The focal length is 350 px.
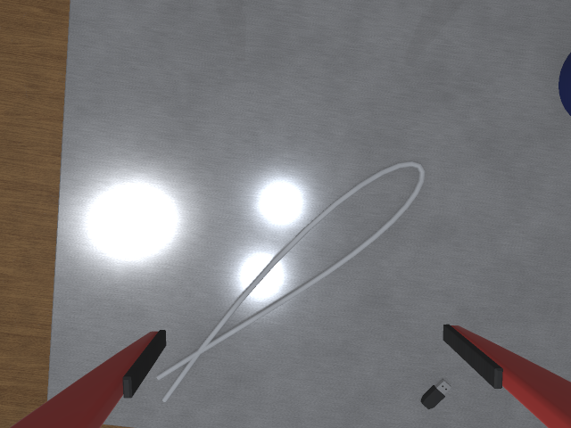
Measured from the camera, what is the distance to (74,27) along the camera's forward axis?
338 millimetres

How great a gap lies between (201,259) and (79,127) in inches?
6.95

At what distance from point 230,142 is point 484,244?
0.935ft

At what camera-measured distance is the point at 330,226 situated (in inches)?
14.49

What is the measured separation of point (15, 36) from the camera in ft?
3.522

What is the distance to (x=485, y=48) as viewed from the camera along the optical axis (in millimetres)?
348

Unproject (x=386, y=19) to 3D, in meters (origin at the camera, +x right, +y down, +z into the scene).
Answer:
(0.098, -0.189, 0.343)

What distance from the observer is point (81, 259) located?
0.367 metres

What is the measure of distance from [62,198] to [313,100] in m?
0.271

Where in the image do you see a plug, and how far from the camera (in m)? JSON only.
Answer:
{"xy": [435, 394], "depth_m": 0.386}

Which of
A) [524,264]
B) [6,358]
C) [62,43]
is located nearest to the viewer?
[524,264]

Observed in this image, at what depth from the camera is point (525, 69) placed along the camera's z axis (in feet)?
1.154

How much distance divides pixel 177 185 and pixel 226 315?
0.475ft

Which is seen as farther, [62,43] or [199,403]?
[62,43]

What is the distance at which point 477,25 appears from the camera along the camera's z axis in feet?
1.133

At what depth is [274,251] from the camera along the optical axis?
1.215 ft

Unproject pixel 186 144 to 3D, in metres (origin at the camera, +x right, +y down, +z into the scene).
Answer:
(-0.100, -0.070, 0.354)
